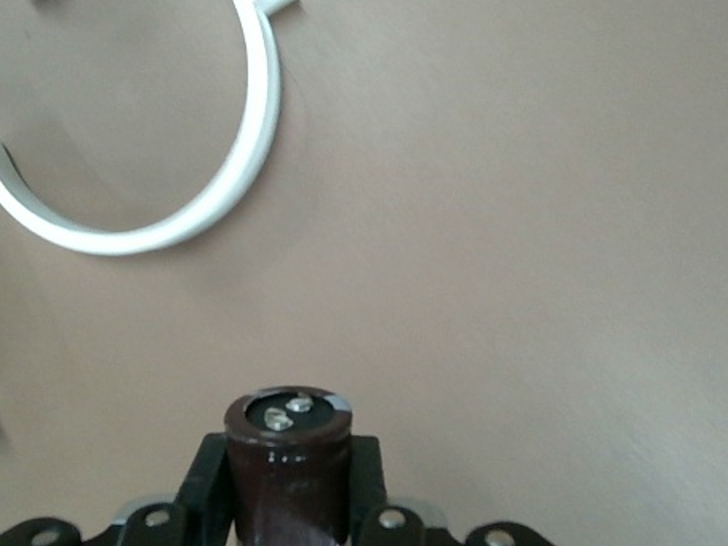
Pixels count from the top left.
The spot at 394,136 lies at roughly 30.0 centimetres from the camera.
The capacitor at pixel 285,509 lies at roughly 14.0 centimetres from the camera.
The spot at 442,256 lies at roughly 30.3 centimetres from the camera.
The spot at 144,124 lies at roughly 31.0 centimetres from the camera.
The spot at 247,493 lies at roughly 14.2 centimetres from the camera.
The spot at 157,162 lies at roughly 31.2 centimetres from the camera.
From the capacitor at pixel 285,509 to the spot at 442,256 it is 18.3 centimetres.
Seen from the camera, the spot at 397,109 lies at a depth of 29.8 centimetres.
